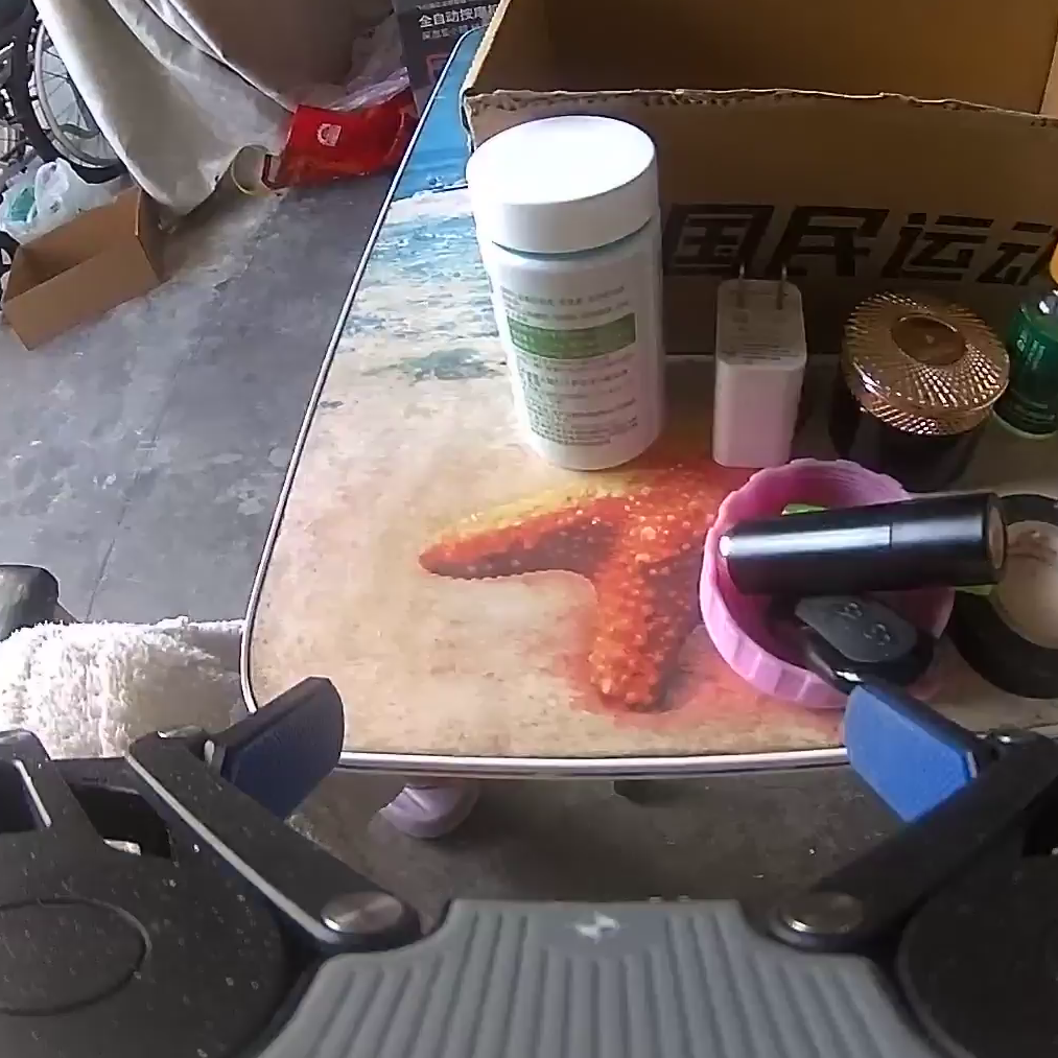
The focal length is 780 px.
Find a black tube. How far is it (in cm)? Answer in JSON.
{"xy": [950, 538], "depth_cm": 17.5}
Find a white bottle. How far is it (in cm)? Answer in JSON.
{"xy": [562, 189], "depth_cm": 19.1}
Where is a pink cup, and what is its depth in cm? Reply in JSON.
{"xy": [735, 618], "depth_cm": 21.2}
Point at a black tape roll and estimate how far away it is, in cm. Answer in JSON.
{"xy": [991, 641], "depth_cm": 20.8}
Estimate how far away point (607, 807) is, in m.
0.677
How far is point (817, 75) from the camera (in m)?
0.395
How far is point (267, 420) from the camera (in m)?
0.983
